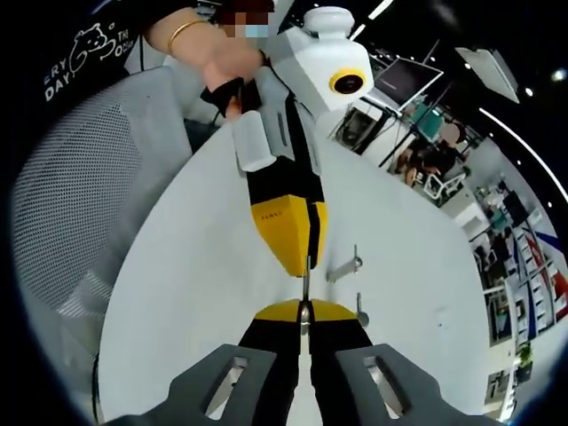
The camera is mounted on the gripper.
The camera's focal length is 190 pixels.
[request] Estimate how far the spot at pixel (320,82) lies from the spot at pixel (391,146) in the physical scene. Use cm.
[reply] 202.9 cm.
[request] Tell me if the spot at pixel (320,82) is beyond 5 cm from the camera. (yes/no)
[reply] Yes.
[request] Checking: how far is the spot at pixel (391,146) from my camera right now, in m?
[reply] 1.734 m.
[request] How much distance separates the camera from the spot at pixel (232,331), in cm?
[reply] 16.7 cm.
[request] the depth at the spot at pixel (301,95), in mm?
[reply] 122 mm.
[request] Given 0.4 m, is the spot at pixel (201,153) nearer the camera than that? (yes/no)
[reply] Yes.
